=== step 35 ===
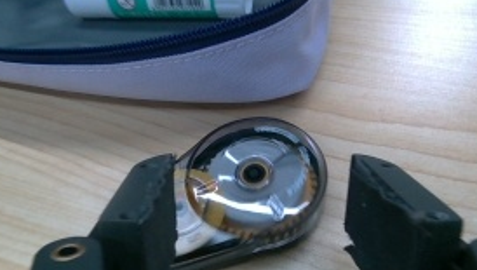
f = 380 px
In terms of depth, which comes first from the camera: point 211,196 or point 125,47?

point 211,196

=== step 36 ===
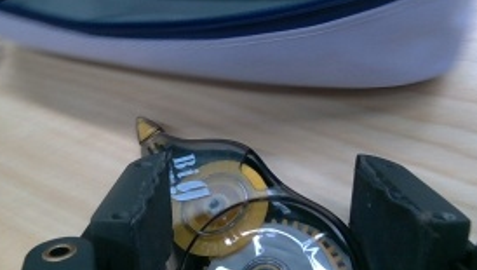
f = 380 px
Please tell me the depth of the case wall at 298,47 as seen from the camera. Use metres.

0.112

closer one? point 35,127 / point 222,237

point 222,237

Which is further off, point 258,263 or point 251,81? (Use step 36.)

point 251,81

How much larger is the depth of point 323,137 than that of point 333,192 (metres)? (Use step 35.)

0.022

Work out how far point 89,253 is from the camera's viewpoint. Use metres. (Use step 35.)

0.064

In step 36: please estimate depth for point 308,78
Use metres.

0.124

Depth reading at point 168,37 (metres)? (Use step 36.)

0.118

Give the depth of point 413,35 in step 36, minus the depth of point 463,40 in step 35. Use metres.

-0.066

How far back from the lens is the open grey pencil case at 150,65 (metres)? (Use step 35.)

0.134

